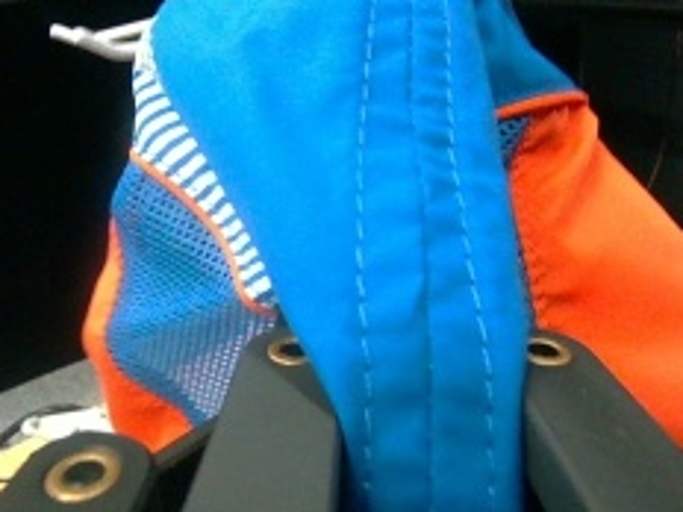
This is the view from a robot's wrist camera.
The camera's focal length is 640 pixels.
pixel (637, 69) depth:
1.52 meters
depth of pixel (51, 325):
1.46 meters
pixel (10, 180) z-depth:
1.25 meters
